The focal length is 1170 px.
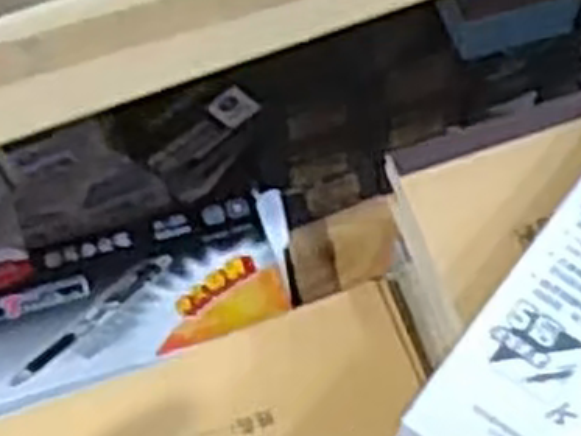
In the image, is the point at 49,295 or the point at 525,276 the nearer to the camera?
the point at 525,276

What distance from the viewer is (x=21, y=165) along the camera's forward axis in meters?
0.542

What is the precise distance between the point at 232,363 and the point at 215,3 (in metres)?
0.149

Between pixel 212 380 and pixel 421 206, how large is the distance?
98 mm

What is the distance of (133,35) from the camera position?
30.3 cm

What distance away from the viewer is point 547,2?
0.502 metres

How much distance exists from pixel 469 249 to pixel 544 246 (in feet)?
0.104

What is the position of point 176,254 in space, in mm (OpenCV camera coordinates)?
(-54, 18, 580)

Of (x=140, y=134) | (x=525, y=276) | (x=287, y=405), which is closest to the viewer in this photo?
(x=525, y=276)

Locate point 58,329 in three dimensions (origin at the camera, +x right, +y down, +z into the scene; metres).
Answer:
(-0.107, 0.052, 0.563)

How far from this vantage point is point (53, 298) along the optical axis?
0.572 metres

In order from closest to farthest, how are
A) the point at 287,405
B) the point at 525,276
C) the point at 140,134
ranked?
the point at 525,276 → the point at 287,405 → the point at 140,134

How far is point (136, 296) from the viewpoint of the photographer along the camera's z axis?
0.569 m

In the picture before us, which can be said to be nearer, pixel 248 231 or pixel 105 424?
pixel 105 424

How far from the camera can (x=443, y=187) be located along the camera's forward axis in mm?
374

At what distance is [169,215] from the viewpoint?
59.3cm

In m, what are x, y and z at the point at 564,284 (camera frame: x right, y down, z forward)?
(0.079, 0.019, 0.333)

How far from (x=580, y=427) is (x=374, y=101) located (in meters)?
0.287

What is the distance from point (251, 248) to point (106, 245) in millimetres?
70

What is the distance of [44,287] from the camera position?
22.61 inches

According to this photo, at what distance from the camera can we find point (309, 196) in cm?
61.8

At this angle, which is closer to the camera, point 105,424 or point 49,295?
point 105,424

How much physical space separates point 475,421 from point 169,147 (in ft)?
0.869
